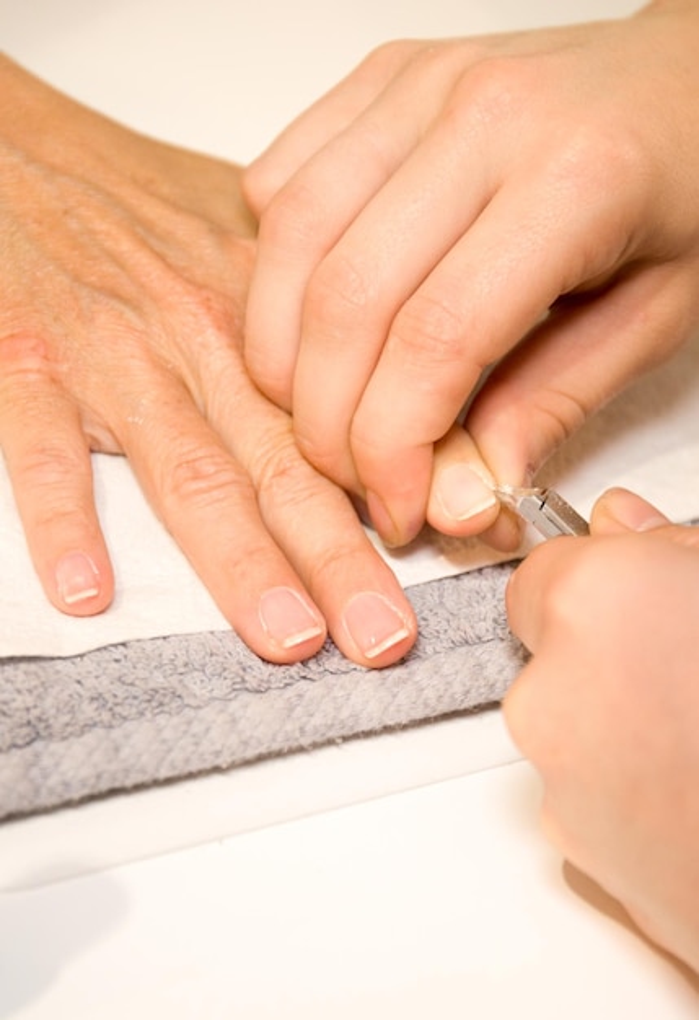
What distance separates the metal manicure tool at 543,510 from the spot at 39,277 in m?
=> ~0.140 metres.
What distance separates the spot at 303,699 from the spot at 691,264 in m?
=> ~0.133 metres.
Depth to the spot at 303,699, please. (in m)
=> ~0.357 metres.
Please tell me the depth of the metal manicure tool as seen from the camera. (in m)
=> ~0.365 metres.
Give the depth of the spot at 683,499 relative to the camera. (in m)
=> ~0.408 metres.
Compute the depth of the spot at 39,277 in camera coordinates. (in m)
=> ~0.426 metres.
